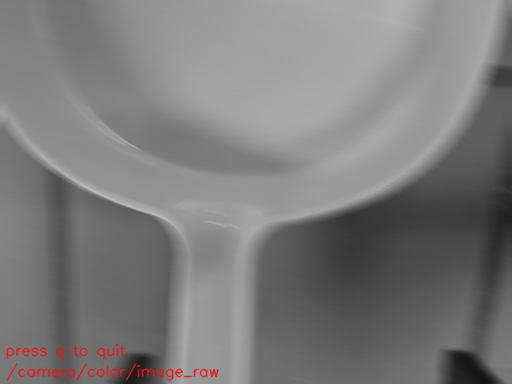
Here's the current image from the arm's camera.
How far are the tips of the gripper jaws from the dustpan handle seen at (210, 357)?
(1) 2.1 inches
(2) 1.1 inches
(1) 2.1 inches
